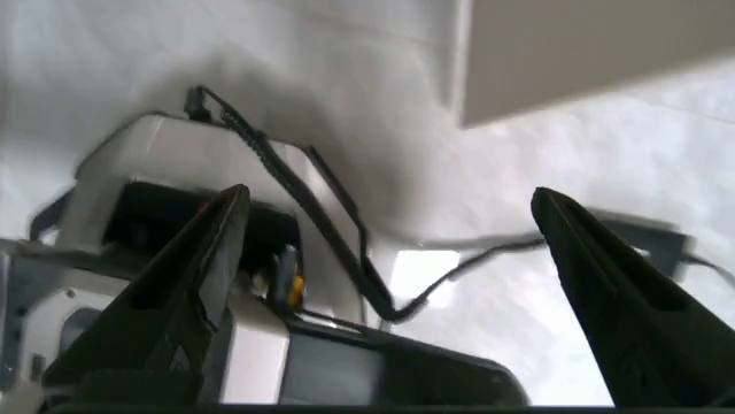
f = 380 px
Q: What's farther from the viewpoint: the surface at <325, 136> or the surface at <261, 193>?
A: The surface at <325, 136>.
Q: Let me know how far beyond the surface at <291, 171> the surface at <36, 87> sits along the viewing direction. (in centimeters)
A: 25.3 cm.
Q: Estimate how far from the lens the surface at <434, 139> is. (in centimeters)
A: 75.3 cm.
Q: What is the distance between the camera and the surface at <343, 83> in centimeters?
A: 74.4 cm.
Q: I need to know: is the surface at <479, 174> over 100 cm from the camera?
A: No.
Q: What's the as-the-crow-flies distance from the surface at <291, 171> to the surface at <36, 87> in centimeters?
A: 66.2 cm.
